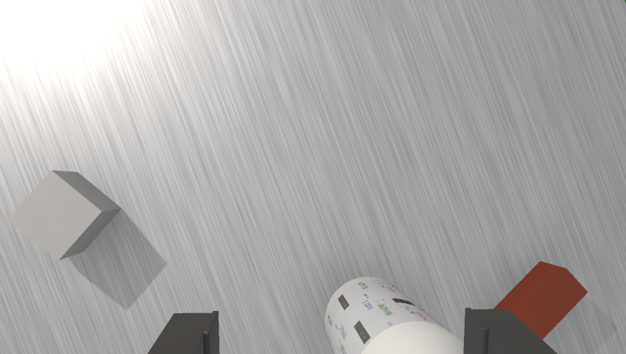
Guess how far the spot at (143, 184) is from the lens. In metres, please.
0.351 metres
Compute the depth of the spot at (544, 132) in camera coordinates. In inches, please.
14.9 inches
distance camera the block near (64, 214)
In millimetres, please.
306 millimetres
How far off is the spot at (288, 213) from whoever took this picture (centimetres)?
36.0 centimetres
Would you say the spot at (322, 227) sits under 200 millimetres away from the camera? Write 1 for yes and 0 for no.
0
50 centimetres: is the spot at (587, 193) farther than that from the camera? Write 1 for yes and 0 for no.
0
